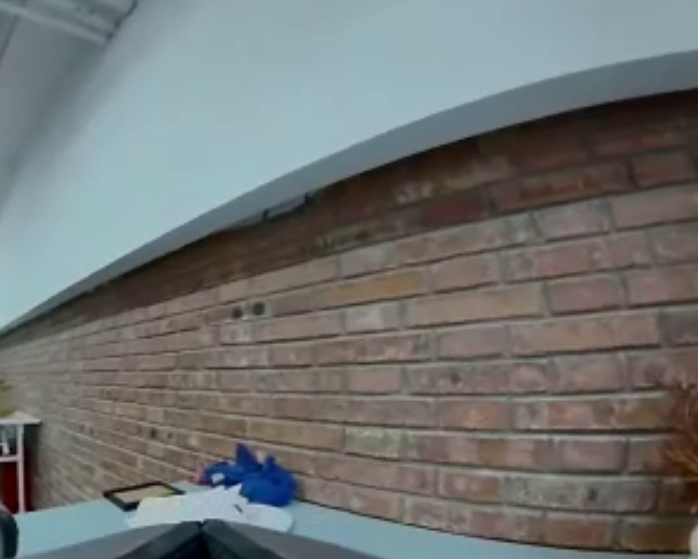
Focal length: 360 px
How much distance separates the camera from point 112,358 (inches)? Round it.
45

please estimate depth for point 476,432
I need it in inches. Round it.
23

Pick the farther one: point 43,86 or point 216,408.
point 43,86

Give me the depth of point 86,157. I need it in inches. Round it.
52

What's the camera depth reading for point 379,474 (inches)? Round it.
25

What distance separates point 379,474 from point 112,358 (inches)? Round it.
43

